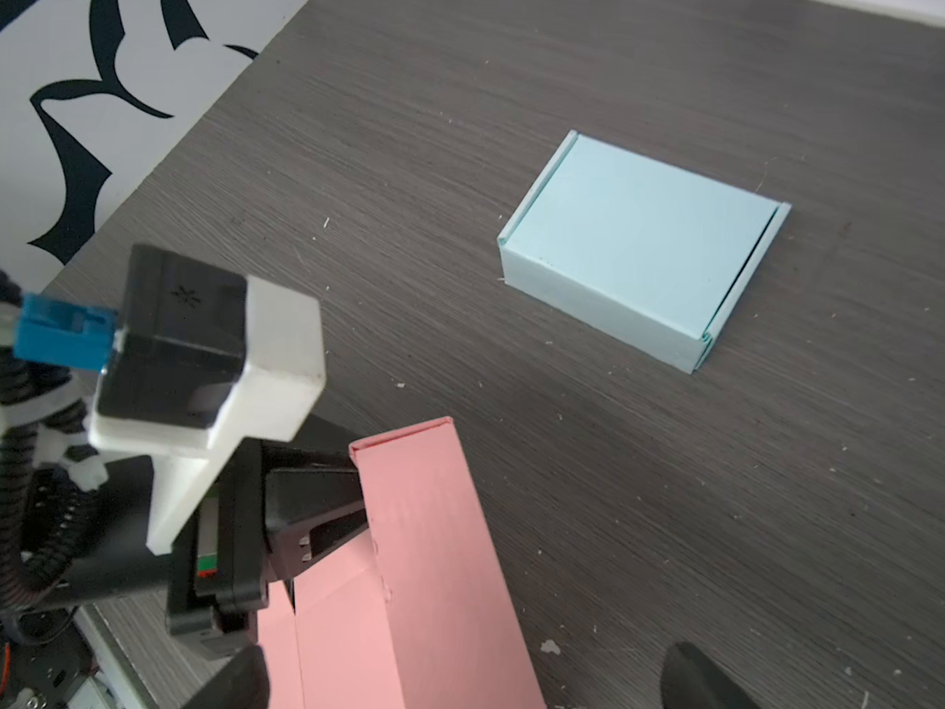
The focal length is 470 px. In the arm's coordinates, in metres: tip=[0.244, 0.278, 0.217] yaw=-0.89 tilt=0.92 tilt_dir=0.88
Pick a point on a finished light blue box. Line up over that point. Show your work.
Finished light blue box: at (641, 243)
Going straight down, the gripper lands at: (508, 653)
Error right in the picture: about 0.078 m
Error up in the picture: about 0.216 m
Picture right, in the arm's axes = (cos(yaw), sin(yaw)) = (cos(-0.89), sin(-0.89)) = (0.629, -0.777)
Picture up, in the arm's axes = (-sin(yaw), cos(yaw)) = (0.777, 0.629)
Move = error right * picture right + error up * picture up = 0.078 * (0.629, -0.777) + 0.216 * (0.777, 0.629) = (0.217, 0.075) m
Goal = tip + move = (0.244, 0.278) + (0.217, 0.075) = (0.461, 0.353) m
Length of the move = sqrt(0.217^2 + 0.075^2) = 0.230 m
Lined up before the move (within 0.02 m)? 0.230 >= 0.02, so no
